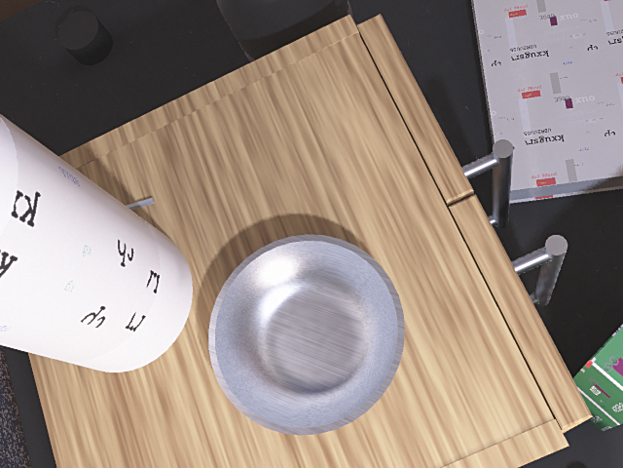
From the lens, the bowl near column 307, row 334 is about 35.3 centimetres away.
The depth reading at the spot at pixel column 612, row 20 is 56.6 centimetres.
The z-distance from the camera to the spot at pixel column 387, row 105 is 38.3 centimetres.
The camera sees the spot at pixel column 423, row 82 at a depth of 61.7 centimetres.
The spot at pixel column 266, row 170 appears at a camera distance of 38.8 centimetres.
